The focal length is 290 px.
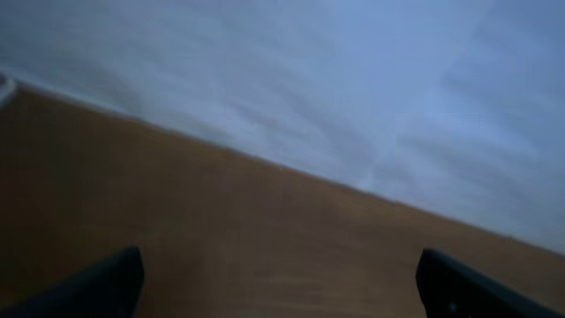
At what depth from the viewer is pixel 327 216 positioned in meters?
0.60

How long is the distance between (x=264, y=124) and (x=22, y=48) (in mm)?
513

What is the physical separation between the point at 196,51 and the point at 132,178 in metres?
0.27

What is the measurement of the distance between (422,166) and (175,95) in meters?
0.55

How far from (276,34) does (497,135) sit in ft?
1.51

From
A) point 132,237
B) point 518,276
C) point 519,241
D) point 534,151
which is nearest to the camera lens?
point 132,237

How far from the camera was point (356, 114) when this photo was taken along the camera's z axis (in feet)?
1.85

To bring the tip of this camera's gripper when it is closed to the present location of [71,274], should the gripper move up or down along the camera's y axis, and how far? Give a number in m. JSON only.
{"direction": "down", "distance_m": 0.122}

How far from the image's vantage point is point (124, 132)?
61.1cm

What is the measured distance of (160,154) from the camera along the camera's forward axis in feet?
1.96

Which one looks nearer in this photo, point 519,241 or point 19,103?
point 19,103

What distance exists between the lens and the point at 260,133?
0.63 meters

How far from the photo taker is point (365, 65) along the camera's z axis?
1.645 ft

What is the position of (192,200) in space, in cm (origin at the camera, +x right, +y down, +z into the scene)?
(-15.5, 7.7, 53.4)

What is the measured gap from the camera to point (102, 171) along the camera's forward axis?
52.5 centimetres

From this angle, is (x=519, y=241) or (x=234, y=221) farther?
(x=519, y=241)

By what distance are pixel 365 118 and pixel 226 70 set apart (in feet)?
0.94

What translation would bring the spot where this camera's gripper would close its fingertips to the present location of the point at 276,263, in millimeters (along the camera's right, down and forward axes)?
(1, 141, 389)

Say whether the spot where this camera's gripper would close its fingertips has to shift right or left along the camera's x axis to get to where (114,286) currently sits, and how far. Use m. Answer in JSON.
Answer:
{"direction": "left", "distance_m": 0.048}

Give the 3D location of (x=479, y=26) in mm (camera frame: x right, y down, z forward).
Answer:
(313, -206, 436)

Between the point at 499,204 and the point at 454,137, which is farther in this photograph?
the point at 499,204

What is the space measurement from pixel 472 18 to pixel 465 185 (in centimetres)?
36.2

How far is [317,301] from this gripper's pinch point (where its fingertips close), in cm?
41.2

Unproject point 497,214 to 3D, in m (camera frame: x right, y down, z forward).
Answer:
(0.526, 0.129, 0.673)

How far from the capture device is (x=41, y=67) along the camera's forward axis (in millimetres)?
598

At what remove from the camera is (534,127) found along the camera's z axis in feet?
1.72

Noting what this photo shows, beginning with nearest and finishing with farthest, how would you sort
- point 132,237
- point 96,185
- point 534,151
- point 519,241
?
point 132,237 < point 96,185 < point 534,151 < point 519,241
